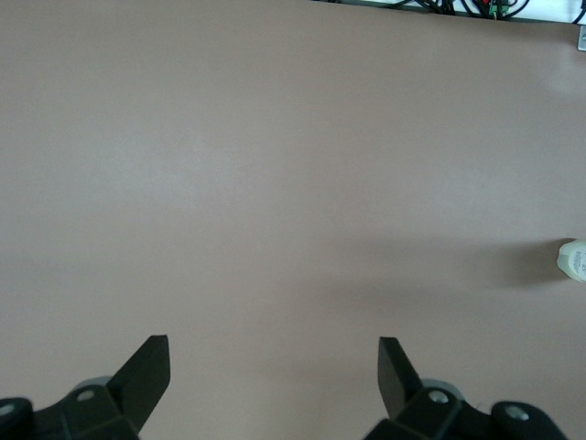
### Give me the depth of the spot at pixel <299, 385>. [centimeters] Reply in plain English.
64.3 cm from the camera.

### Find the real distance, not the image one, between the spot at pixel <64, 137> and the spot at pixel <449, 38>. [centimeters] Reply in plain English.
It's about 68.2 cm.

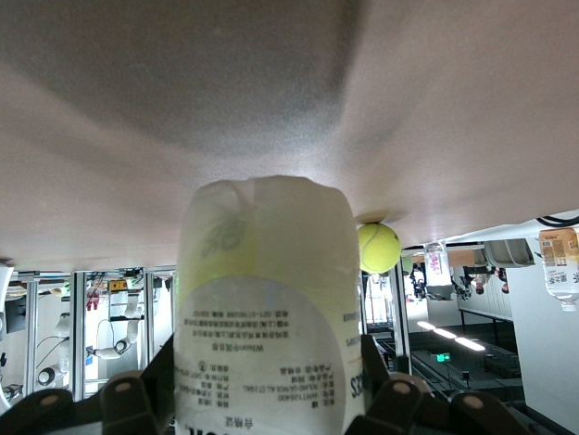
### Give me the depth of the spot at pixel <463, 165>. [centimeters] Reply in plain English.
22.3 cm from the camera.

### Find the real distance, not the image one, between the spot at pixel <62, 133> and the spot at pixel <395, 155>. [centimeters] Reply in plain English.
It's about 15.5 cm.

